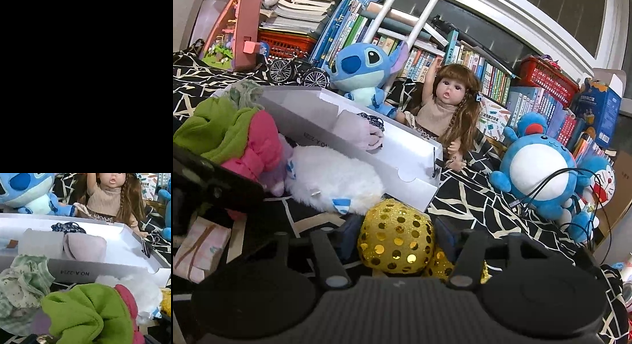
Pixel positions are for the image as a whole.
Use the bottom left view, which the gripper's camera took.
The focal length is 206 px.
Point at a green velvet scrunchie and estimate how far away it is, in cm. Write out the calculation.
Location: (87, 331)
Opposite edges: (50, 335), (132, 342)
Size in the image = sqrt((132 - 50)^2 + (342 - 335)^2) = 82 px
Real size: about 5.2 cm
Distance = focal length * real size / size in the image = 206 * 5.2 / 82 = 13.1 cm
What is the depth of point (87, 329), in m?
0.12
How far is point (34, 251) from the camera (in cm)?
24.4
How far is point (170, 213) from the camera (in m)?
0.55
